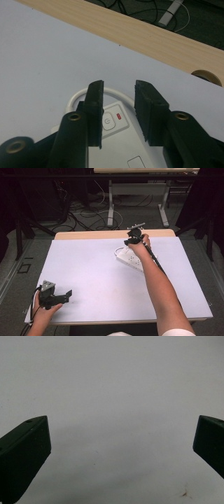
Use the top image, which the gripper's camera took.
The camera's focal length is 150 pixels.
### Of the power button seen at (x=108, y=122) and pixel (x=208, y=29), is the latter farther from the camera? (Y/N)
Y

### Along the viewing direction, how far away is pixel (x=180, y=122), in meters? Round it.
0.07

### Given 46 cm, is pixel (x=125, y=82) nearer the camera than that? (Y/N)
Y

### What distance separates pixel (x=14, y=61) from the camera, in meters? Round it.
0.23

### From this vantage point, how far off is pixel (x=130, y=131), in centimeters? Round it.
16

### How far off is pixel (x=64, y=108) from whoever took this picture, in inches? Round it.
8

